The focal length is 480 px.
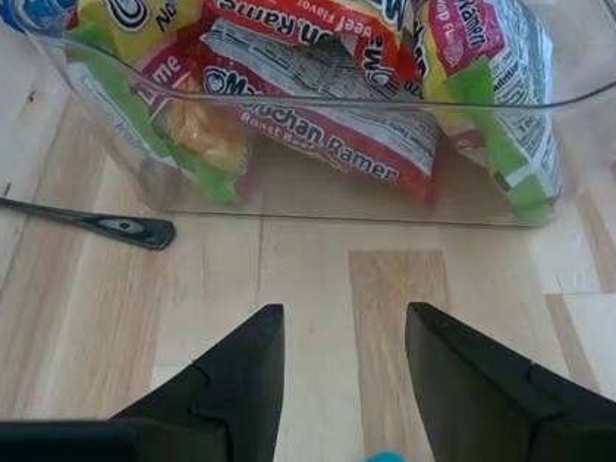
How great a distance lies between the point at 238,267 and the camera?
0.753ft

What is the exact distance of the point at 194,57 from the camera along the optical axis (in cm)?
21.8

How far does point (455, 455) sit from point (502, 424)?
1.9cm

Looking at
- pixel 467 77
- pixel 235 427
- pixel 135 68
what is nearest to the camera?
pixel 235 427

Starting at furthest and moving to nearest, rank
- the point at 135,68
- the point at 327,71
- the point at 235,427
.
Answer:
1. the point at 327,71
2. the point at 135,68
3. the point at 235,427

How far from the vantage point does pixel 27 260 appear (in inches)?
9.09

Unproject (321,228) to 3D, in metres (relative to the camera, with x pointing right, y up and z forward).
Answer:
(0.007, 0.001, 0.243)

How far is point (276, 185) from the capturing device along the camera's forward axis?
0.788 feet

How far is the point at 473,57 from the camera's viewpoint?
6.89 inches

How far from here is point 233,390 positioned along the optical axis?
65 millimetres

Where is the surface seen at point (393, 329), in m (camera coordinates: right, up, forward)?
(0.038, -0.044, 0.212)

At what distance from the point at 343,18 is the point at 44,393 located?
0.194 m

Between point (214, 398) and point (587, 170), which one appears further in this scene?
point (587, 170)

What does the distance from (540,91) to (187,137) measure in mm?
156

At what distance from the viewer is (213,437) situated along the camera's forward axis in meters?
0.051

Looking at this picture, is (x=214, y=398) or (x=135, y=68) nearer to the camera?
(x=214, y=398)

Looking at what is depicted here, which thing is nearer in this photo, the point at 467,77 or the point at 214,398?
the point at 214,398

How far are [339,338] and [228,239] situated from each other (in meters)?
0.075

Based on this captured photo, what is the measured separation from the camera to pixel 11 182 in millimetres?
259

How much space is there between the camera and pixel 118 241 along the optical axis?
238 millimetres

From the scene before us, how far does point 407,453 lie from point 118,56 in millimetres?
193

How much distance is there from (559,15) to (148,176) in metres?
0.317

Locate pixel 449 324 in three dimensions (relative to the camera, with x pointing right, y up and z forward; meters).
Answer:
(0.028, -0.018, 0.092)
